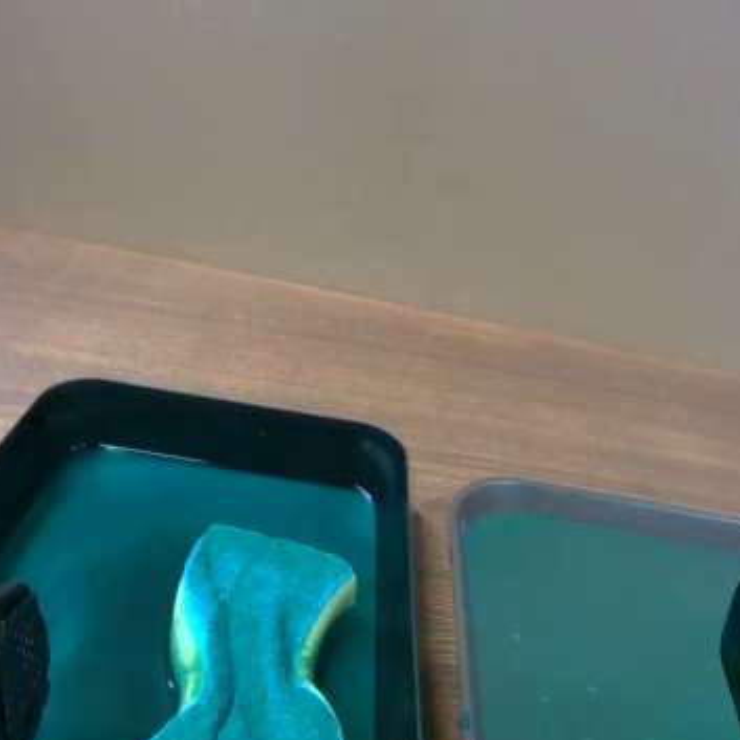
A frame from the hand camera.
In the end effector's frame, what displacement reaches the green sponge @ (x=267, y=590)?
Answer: left: 47 mm / down: 118 mm / forward: 131 mm
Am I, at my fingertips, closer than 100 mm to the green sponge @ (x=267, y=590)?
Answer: no
